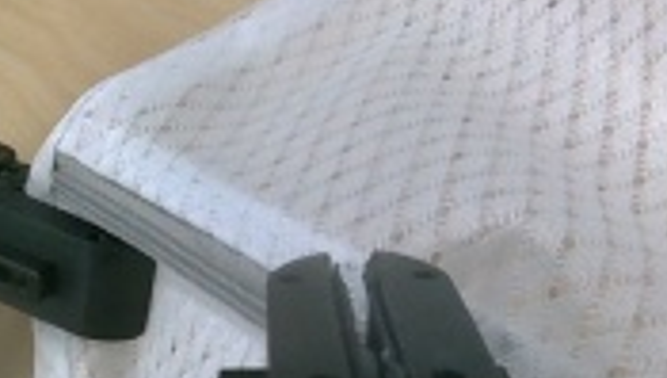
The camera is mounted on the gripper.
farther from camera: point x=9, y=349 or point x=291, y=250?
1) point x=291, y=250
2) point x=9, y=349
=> 2
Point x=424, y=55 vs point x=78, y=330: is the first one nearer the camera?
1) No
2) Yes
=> 1
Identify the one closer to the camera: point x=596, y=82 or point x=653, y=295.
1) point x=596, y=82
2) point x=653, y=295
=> 2
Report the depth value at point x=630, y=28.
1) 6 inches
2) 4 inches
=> 1
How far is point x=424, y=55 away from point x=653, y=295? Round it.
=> 3 inches
